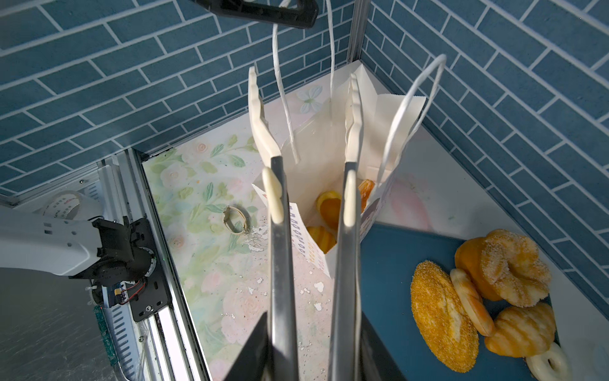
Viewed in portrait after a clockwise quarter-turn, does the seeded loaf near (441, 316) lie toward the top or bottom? bottom
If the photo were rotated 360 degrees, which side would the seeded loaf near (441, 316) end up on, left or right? right
